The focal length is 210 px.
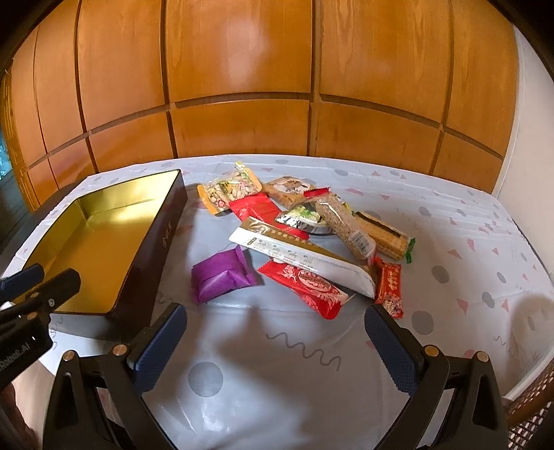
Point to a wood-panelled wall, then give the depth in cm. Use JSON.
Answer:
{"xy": [242, 104], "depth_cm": 43.8}

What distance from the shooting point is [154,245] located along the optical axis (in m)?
0.21

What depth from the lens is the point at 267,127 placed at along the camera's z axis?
477mm

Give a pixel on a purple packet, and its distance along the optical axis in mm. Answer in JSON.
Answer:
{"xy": [222, 275], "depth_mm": 190}

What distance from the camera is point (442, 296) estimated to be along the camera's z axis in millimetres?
197

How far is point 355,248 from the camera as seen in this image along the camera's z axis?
230 millimetres

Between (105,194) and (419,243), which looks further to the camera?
(105,194)

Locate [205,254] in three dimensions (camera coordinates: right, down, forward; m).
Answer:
(-0.083, 0.015, 0.243)

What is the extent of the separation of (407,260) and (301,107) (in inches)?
16.42

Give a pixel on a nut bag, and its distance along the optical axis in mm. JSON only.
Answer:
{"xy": [229, 190], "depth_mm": 313}

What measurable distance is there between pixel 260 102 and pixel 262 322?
18.99 inches

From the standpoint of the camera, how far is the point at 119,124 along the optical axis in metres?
0.45

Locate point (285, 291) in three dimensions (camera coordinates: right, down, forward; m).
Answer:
(0.010, 0.048, 0.206)

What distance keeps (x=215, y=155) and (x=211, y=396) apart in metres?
0.52

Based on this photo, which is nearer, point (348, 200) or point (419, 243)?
point (419, 243)

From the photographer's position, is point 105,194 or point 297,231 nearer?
point 297,231

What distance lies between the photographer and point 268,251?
222 millimetres

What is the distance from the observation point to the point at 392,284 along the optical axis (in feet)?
0.64

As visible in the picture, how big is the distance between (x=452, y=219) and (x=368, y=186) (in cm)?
20.1

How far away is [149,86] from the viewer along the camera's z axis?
15.15 inches
